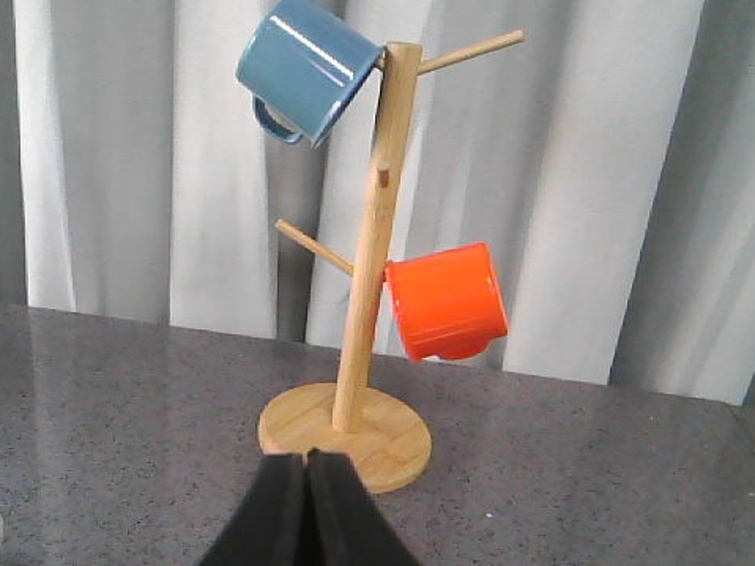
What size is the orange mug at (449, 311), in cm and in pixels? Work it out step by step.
Actual size ≈ 7.3 cm
Edges: (435, 254), (461, 358)
Size in the image = √((461 − 435)² + (358 − 254)²) = 107 px
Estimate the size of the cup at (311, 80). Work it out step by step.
Actual size ≈ 6.9 cm
Edges: (251, 38), (347, 105)
Size in the image = √((347 − 251)² + (105 − 38)²) = 117 px
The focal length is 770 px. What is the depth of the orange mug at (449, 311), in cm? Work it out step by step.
Distance = focal length × actual size / size in the image = 770 × 7.3 / 107 = 52.5 cm
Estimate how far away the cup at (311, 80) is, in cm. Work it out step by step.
Distance = focal length × actual size / size in the image = 770 × 6.9 / 117 = 45.4 cm
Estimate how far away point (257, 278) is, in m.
0.697
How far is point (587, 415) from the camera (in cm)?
65.5
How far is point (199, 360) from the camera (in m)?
0.677
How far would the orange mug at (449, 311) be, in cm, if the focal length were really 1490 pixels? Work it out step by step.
Distance = focal length × actual size / size in the image = 1490 × 7.3 / 107 = 101.7 cm
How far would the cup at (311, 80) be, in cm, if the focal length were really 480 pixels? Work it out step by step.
Distance = focal length × actual size / size in the image = 480 × 6.9 / 117 = 28.3 cm
